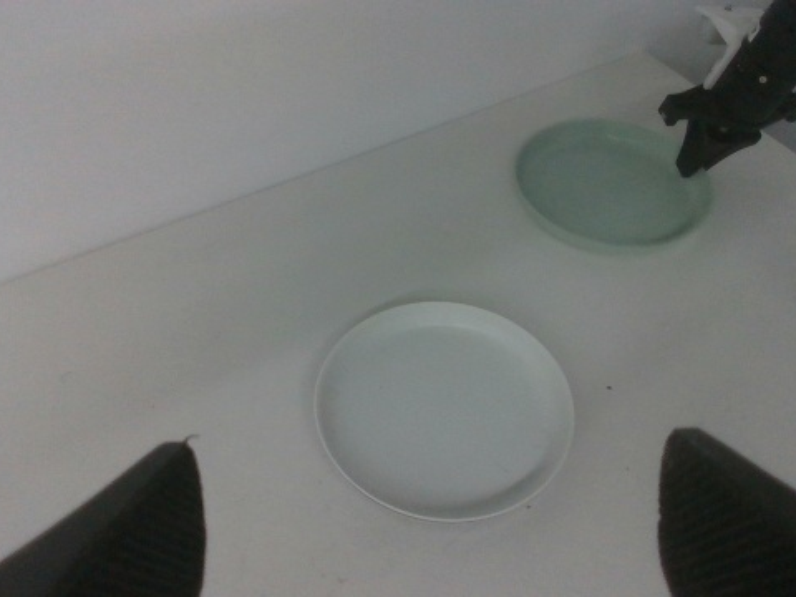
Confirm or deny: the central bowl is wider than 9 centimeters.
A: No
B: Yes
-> B
